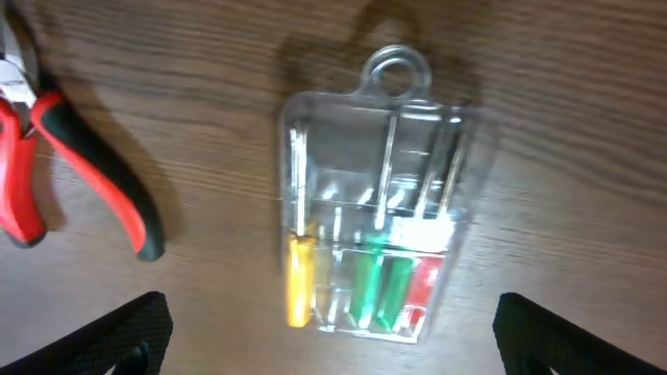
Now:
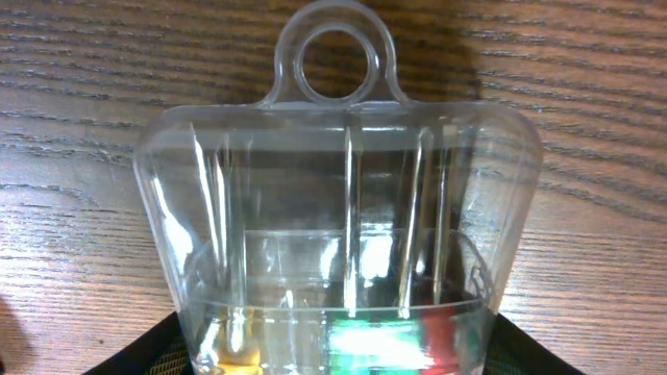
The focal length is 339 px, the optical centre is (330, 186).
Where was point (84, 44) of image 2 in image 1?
[270, 41]
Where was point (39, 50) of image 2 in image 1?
[241, 42]
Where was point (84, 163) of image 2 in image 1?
[251, 112]
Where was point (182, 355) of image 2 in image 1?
on the gripper
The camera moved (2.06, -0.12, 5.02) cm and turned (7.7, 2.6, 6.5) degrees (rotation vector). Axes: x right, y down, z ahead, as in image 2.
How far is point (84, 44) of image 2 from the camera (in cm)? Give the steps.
In image 1: (270, 41)
Lens distortion: small
Corrected for the turn = (270, 41) rotated by (-7.7, -2.6, -6.5) degrees = (244, 99)
Parallax in x = 244 - 84 = 160 px
Pixels from centre = 244 - 330 = -86 px
Depth = (focal length * move right - pixels from centre * move ahead) / parallax = (339 * 2.06 - (-86) * 5.02) / 160 = (698.34 - (-431.72)) / 160 = 1130.06 / 160 = 7.1 cm
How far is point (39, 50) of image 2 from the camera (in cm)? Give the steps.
In image 1: (241, 42)
Lens distortion: small
Corrected for the turn = (241, 42) rotated by (-7.7, -2.6, -6.5) degrees = (216, 103)
Parallax in x = 216 - 39 = 177 px
Pixels from centre = 216 - 330 = -114 px
Depth = (focal length * move right - pixels from centre * move ahead) / parallax = (339 * 2.06 - (-114) * 5.02) / 177 = (698.34 - (-572.28)) / 177 = 1270.62 / 177 = 7.2 cm
